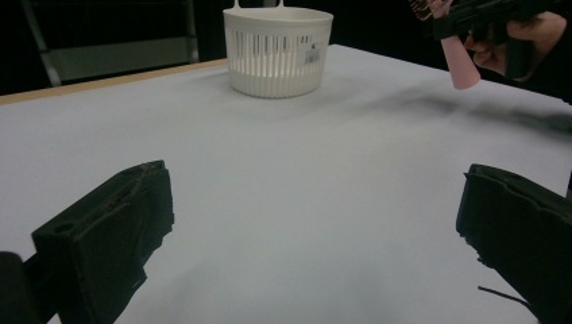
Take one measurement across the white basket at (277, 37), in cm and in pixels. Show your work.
Real size ≈ 13.8 cm
Opposite edges: (227, 49), (327, 49)
Apparent size = 327 - 227 = 100 px
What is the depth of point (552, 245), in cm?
6.4
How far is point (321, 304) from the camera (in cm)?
16.2
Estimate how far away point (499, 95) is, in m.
0.491
